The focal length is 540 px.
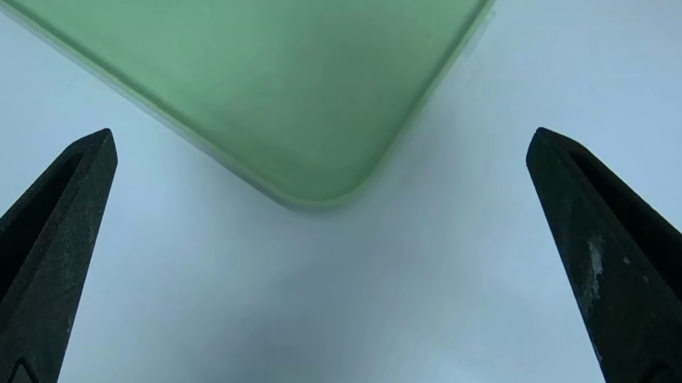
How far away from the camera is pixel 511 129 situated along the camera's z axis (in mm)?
274

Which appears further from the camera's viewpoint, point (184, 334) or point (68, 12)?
point (68, 12)

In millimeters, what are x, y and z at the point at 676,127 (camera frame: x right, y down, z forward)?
(156, -31, 273)

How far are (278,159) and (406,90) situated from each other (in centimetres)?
7.3

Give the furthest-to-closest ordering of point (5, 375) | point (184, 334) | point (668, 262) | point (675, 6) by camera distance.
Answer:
1. point (675, 6)
2. point (184, 334)
3. point (668, 262)
4. point (5, 375)

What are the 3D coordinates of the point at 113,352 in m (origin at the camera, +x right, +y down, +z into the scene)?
(-0.113, 0.080, 0.260)

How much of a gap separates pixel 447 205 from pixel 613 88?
3.88 inches

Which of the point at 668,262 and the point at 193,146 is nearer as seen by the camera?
the point at 668,262

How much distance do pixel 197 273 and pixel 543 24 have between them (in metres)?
0.213

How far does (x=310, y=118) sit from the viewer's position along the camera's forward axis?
275mm

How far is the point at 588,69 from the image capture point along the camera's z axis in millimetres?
278

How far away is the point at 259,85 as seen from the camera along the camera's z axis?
0.278 m

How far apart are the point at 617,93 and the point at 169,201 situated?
22.6cm

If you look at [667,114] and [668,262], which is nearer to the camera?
[668,262]

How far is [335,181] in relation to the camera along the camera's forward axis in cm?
27.0

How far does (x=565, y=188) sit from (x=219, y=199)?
192mm

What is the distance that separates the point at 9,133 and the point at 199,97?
0.110 m

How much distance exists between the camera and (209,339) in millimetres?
260

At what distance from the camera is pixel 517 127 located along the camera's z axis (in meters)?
0.274

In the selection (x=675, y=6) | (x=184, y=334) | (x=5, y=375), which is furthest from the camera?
(x=675, y=6)

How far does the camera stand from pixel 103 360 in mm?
259

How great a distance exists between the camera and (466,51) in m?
0.281

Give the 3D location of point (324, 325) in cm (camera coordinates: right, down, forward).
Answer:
(-0.9, 6.3, 26.1)
